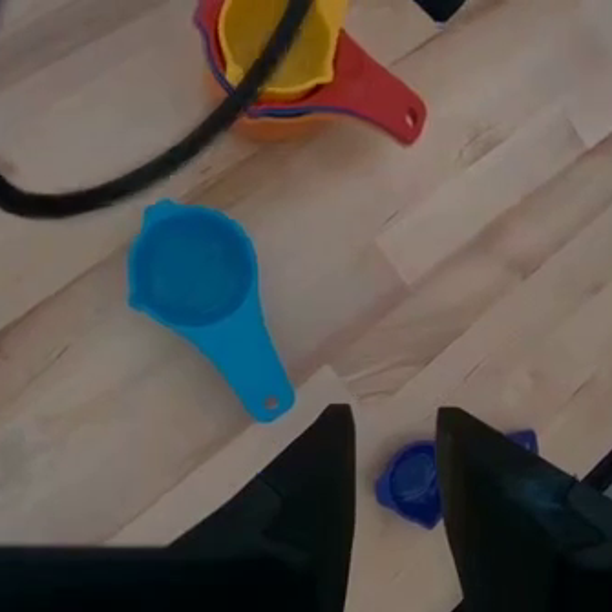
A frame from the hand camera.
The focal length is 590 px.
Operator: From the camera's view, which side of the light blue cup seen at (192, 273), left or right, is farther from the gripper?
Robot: left
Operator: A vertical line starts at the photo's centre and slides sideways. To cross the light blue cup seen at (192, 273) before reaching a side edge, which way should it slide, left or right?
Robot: left
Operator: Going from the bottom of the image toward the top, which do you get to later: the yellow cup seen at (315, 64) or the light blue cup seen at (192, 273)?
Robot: the yellow cup
